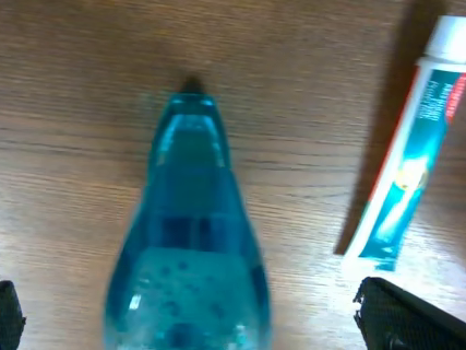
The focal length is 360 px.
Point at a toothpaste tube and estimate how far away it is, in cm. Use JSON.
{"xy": [444, 69], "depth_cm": 16.0}
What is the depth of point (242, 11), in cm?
16.9
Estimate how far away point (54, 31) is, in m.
0.173
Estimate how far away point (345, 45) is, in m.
0.175
